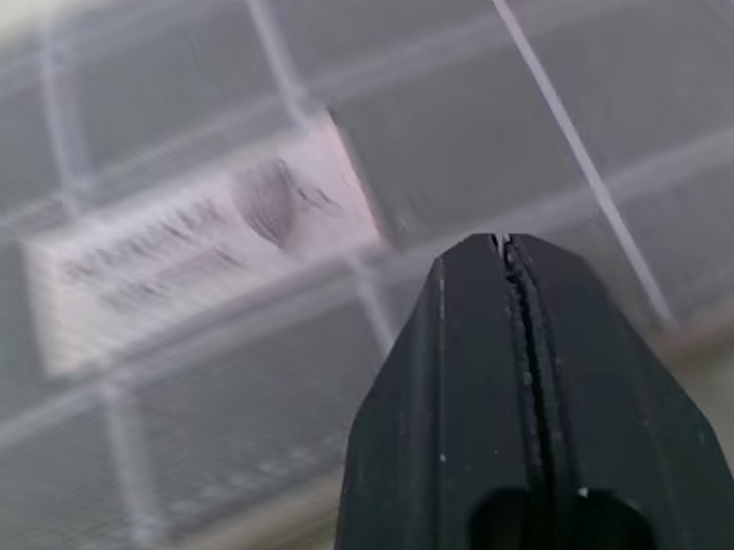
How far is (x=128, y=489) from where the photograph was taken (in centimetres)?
10.9

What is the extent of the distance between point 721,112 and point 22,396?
0.12 m

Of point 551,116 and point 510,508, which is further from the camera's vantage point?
point 551,116

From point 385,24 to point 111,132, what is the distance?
0.189ft

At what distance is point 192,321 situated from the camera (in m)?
0.12

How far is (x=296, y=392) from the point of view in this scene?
0.11 m

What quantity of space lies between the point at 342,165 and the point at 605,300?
0.218ft

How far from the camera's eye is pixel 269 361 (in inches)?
4.54

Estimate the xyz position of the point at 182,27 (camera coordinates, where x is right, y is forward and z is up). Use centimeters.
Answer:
(-3.9, 16.2, 5.3)

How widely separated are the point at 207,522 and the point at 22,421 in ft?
0.10

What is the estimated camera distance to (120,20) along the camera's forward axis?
168 mm

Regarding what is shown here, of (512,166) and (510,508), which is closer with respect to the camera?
(510,508)

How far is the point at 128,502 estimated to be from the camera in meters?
0.11

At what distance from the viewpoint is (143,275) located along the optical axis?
129mm

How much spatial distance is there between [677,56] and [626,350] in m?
0.08

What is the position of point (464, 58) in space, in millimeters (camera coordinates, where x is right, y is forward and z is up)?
(18, 140, 41)

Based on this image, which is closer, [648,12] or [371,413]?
[371,413]

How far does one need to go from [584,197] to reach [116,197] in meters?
0.08

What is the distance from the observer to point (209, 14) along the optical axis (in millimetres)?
162

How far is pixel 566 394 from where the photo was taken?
6.5 centimetres

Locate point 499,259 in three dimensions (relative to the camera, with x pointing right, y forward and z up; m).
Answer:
(0.015, 0.085, 0.002)
